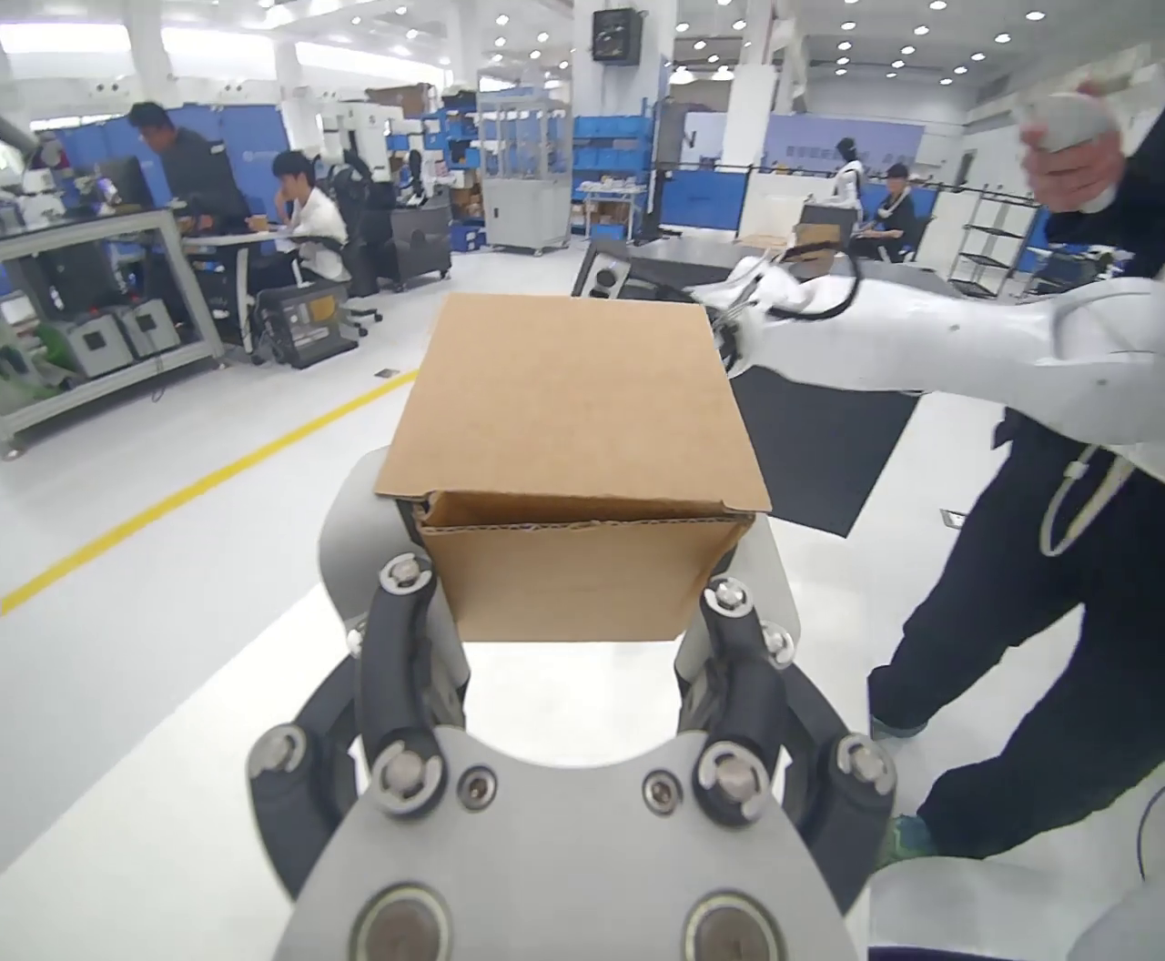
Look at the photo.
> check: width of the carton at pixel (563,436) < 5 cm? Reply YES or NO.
NO
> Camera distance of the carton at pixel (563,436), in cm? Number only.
10.5
